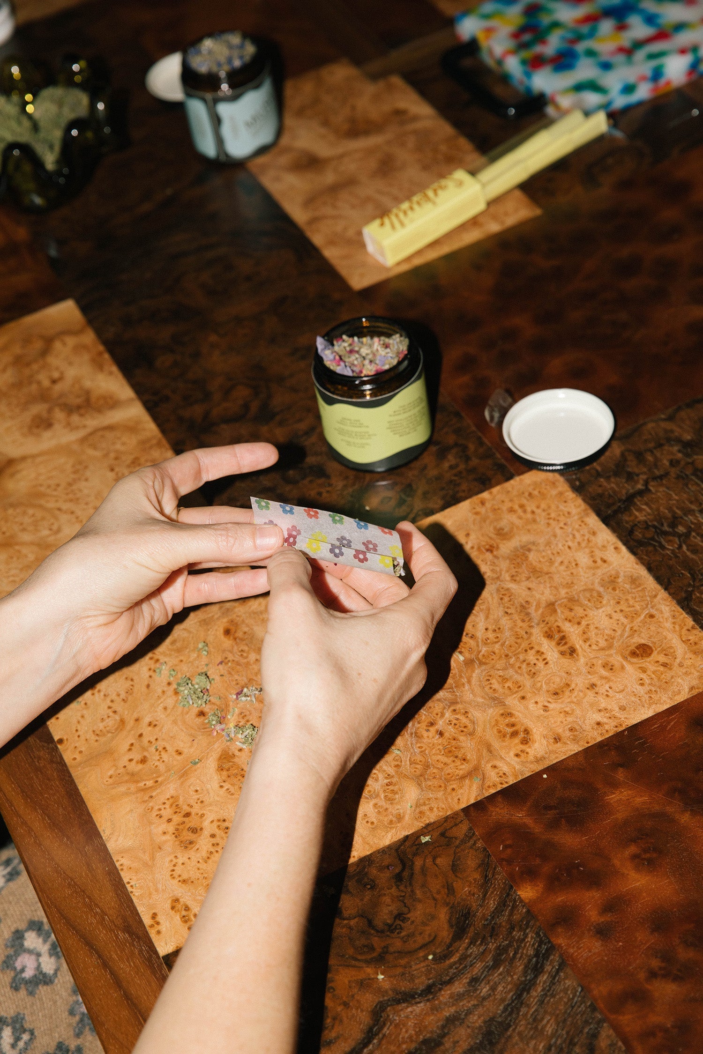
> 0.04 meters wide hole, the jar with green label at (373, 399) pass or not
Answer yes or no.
No
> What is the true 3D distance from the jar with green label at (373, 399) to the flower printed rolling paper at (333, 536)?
About 0.076 meters
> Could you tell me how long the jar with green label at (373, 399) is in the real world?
About 0.079 meters
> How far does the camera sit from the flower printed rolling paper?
About 0.632 meters
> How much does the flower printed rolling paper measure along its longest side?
About 0.075 meters
